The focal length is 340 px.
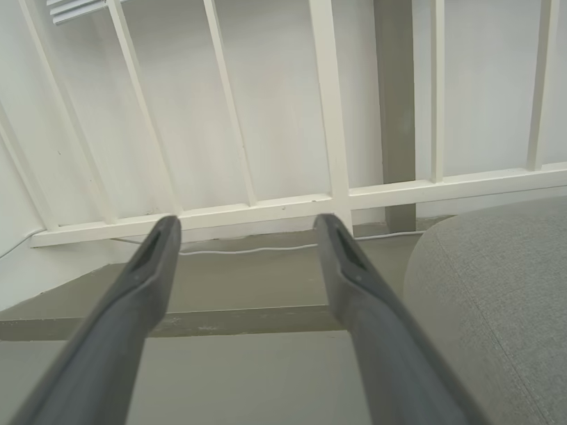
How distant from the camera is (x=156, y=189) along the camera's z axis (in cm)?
102.2

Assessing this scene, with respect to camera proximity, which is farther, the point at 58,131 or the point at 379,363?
the point at 58,131

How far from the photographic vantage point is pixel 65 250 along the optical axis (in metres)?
0.909

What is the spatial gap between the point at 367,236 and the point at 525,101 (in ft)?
1.577

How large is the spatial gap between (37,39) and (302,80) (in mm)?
618

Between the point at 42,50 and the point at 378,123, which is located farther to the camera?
the point at 378,123

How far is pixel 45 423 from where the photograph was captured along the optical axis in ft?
0.162

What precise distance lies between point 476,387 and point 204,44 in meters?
0.870

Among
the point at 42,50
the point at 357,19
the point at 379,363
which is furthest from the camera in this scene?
the point at 357,19

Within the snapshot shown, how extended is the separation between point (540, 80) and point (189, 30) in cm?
75.8

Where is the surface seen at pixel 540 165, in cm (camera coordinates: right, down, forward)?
(48.9, -9.0, 70.4)

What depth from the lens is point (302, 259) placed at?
875 mm

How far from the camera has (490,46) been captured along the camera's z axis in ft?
2.633

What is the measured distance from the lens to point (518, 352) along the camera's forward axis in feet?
0.955

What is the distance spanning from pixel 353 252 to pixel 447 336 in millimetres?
334

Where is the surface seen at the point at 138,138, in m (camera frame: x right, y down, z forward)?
(-0.431, -0.219, 0.955)

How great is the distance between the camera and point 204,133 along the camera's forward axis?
94.7 centimetres

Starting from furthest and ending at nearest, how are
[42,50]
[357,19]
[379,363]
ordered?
[357,19]
[42,50]
[379,363]

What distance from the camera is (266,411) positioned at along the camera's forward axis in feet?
1.965

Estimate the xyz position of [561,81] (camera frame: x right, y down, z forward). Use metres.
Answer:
(0.630, -0.300, 0.827)

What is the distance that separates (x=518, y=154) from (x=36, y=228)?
126.2 centimetres

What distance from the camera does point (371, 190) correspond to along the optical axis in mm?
761
